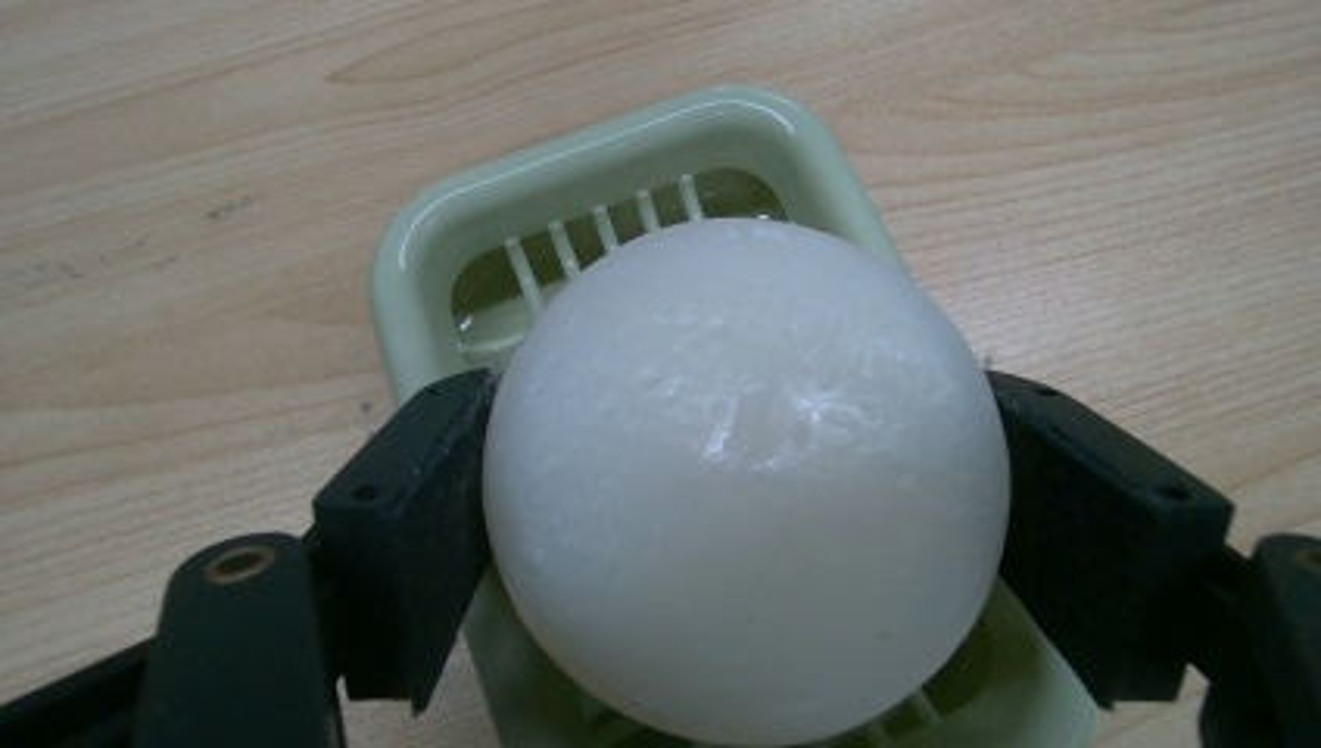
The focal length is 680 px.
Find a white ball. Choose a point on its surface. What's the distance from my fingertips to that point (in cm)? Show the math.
Where the fingertips would meet: pixel (718, 419), depth ≈ 11.4 cm
White ball: pixel (749, 462), depth ≈ 6.9 cm
Forward = object depth - fingertip depth = 6.9 - 11.4 = -4.5 cm
Right of the fingertips ≈ -0.1 cm
Down from the fingertips ≈ 0.2 cm
Total distance = sqrt(forward^2 + right^2 + down^2) = sqrt((-4.5)^2 + (-0.1)^2 + 0.2^2) = 4.5 cm
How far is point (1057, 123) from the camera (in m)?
0.15
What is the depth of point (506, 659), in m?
0.08
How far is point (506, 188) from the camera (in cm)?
11.8
